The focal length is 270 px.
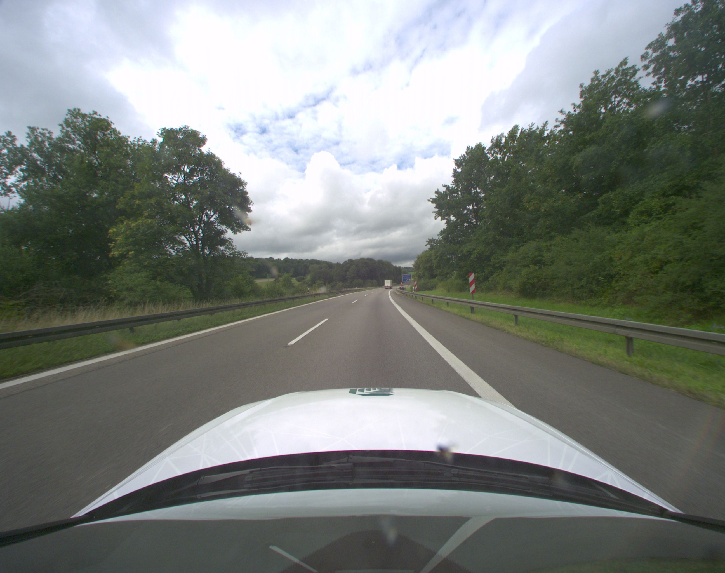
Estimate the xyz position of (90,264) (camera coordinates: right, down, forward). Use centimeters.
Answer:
(-2125, -157, 2082)

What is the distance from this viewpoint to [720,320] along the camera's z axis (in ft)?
24.7

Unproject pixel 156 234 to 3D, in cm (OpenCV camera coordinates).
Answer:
(-1189, -277, 1525)

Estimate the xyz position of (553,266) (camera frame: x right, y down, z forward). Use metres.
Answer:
(10.48, -1.04, 15.31)

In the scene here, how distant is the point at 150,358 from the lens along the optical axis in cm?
600

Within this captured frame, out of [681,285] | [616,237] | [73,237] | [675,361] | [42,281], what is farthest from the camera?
[73,237]

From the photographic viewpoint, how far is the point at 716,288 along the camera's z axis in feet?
22.4

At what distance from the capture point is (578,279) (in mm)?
13219

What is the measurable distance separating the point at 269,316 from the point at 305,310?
3150 mm

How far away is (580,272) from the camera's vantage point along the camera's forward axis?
41.1 feet

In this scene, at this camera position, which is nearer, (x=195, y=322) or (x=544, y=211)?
(x=195, y=322)

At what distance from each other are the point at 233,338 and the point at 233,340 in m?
0.39

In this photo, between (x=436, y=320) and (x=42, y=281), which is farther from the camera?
(x=42, y=281)

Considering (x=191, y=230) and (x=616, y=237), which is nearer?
(x=616, y=237)

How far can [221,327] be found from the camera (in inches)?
412

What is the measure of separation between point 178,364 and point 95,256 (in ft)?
77.7

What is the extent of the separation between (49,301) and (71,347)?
15057 mm

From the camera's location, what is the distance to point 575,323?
6525 millimetres

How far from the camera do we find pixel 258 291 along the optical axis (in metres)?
31.4

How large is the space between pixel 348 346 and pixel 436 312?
9.34 metres

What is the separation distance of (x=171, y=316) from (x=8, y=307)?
363 centimetres

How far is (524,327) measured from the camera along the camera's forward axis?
8748 mm

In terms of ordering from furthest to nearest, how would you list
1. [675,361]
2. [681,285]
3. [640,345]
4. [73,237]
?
1. [73,237]
2. [681,285]
3. [640,345]
4. [675,361]
